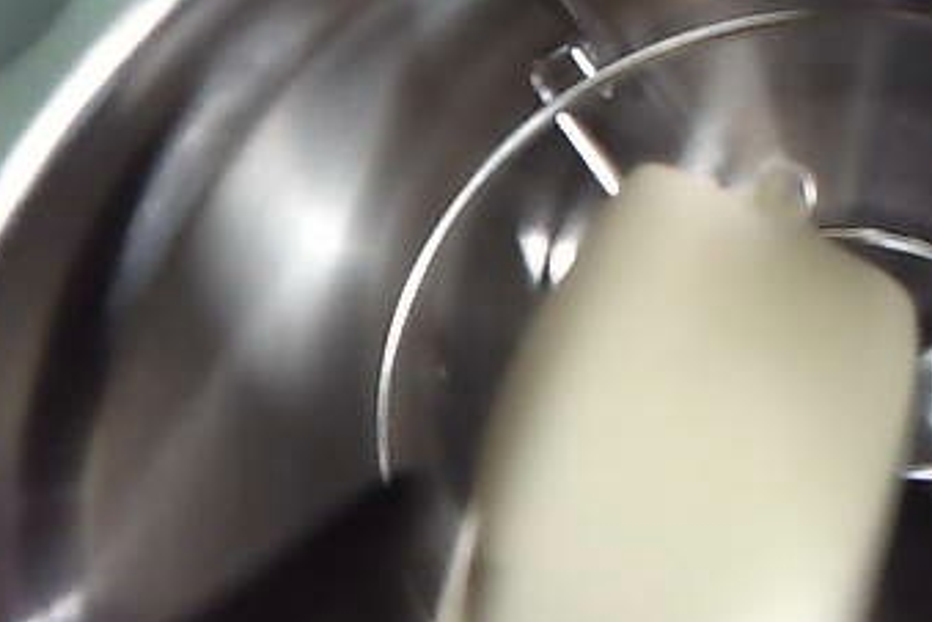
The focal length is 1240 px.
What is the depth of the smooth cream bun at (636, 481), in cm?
10.4
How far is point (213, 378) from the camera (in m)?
0.115
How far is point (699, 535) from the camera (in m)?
0.099
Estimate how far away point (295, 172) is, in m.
0.116
